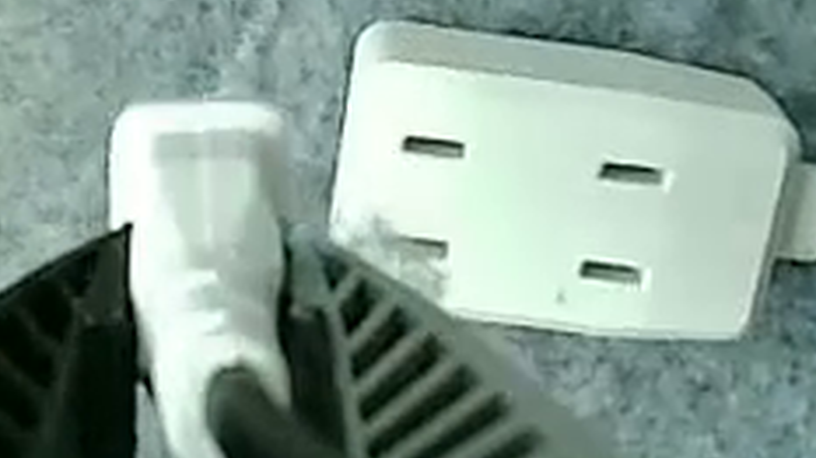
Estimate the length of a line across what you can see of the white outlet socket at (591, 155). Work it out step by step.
Actual size ≈ 3.3 cm
Edge pixels: (567, 329), (606, 49)
Size in the image = √((606 - 567)² + (329 - 49)²) = 283 px
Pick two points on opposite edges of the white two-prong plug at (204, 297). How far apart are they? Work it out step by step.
Actual size ≈ 1.2 cm
Edge pixels: (131, 297), (278, 297)
Size in the image = 278 - 131 = 147 px
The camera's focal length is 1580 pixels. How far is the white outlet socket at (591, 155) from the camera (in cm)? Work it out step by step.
Depth = focal length · actual size / size in the image = 1580 · 3.3 / 283 = 18.4 cm
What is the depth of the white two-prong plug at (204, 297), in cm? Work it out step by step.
Depth = focal length · actual size / size in the image = 1580 · 1.2 / 147 = 12.9 cm
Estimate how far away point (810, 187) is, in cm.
18.6
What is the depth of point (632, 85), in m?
0.18
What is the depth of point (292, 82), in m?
0.20
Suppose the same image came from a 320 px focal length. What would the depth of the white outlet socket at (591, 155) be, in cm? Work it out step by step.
Depth = focal length · actual size / size in the image = 320 · 3.3 / 283 = 3.7 cm
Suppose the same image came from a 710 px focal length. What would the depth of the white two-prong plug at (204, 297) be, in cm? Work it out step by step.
Depth = focal length · actual size / size in the image = 710 · 1.2 / 147 = 5.8 cm
